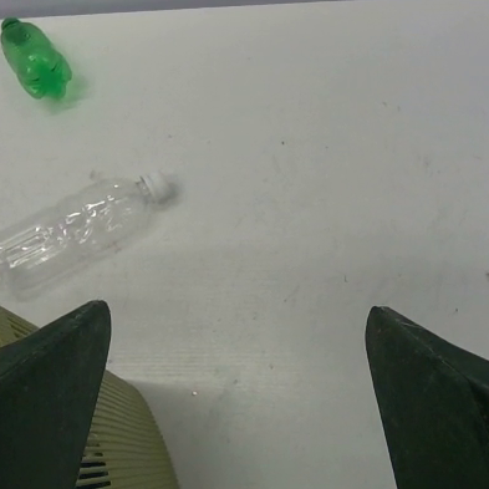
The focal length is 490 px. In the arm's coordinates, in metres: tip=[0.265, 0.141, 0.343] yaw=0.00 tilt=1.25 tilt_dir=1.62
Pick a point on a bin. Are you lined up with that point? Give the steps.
Bin: at (120, 479)
Where the gripper would land if lowered vertically: (286, 405)
Error right in the image ≈ -0.091 m
Error up in the image ≈ -0.057 m
Image right, in the arm's axes = (cos(yaw), sin(yaw)) = (cos(0.00), sin(0.00)) = (1.000, 0.000)
Image up, in the arm's axes = (-sin(yaw), cos(yaw)) = (0.000, 1.000)
Move = error right × image right + error up × image up = -0.091 × (1.000, 0.000) + (-0.057) × (0.000, 1.000) = (-0.091, -0.057) m
Target = tip + move = (0.265, 0.141) + (-0.091, -0.057) = (0.174, 0.084) m
Distance to move = √((-0.091)² + (-0.057)²) = 0.107 m
Lined up (within 0.02 m)? 0.107 ≥ 0.02, so no
